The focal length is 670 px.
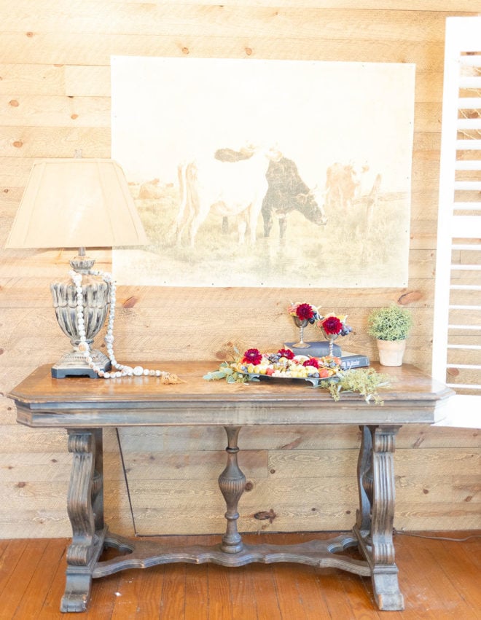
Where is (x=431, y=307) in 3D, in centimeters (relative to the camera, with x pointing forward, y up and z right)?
(283, 1, 80)

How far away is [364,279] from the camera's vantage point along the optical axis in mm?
2795

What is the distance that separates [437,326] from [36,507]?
1.81 metres

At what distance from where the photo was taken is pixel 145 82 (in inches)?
105

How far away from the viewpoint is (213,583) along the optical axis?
2494 millimetres

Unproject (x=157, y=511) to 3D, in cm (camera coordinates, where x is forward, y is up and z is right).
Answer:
(286, -86, -35)

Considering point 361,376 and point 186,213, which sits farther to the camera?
point 186,213

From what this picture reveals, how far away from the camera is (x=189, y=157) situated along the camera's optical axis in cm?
270

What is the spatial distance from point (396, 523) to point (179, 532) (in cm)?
94

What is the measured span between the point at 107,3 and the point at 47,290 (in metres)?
1.16

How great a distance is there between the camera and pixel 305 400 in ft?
7.39

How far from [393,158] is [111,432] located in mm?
1626

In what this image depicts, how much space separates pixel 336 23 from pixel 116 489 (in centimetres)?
211

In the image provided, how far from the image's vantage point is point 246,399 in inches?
88.3

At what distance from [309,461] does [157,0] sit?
1.98m

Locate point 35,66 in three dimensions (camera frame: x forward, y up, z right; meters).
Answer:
(2.65, 0.96, -0.81)

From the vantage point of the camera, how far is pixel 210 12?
2658 millimetres

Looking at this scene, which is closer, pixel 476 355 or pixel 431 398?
pixel 431 398

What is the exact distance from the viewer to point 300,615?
229cm

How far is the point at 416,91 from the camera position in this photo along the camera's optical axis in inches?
107

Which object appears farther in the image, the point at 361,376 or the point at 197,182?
the point at 197,182
